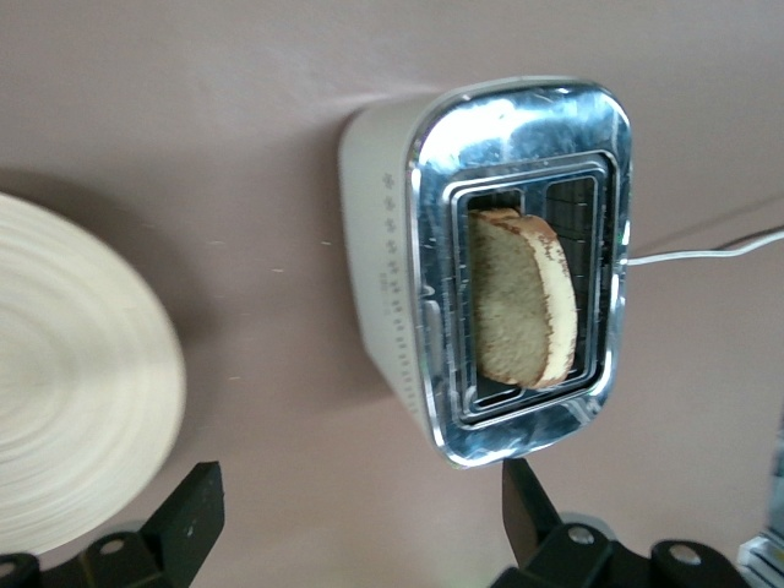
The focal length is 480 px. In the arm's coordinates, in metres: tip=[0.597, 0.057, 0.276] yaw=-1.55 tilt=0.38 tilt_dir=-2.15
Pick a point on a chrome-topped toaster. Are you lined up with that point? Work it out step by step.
Chrome-topped toaster: pixel (382, 263)
Where the gripper would land: (277, 267)
Gap right in the picture ≈ 0.058 m
Gap up in the picture ≈ 0.028 m
Picture right, in the arm's axes = (cos(yaw), sin(yaw)) = (cos(-1.55), sin(-1.55)) = (0.021, -1.000)
Picture up, in the arm's axes = (-sin(yaw), cos(yaw)) = (1.000, 0.021)
Move = gap right · picture right + gap up · picture up = 0.058 · (0.021, -1.000) + 0.028 · (1.000, 0.021) = (0.029, -0.057) m
New position = tip + move = (0.597, 0.057) + (0.029, -0.057) = (0.626, 0.000) m
Distance to move = √(0.029² + (-0.057)²) = 0.064 m
Lined up (within 0.02 m)? 0.064 ≥ 0.02, so no
